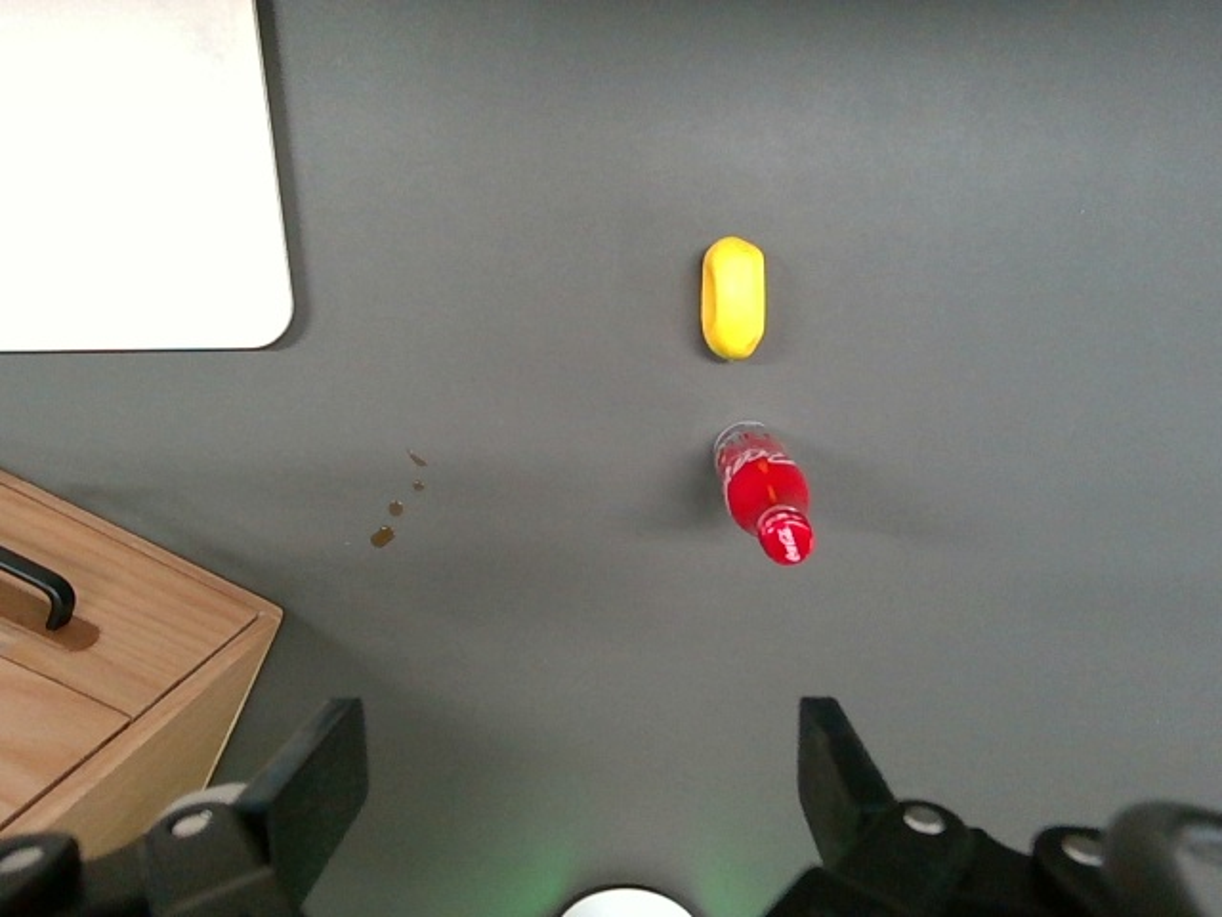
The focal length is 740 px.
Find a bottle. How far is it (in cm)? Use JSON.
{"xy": [766, 491], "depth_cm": 42.8}
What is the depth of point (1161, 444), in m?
0.551
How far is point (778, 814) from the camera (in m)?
0.647
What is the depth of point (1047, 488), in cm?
56.3
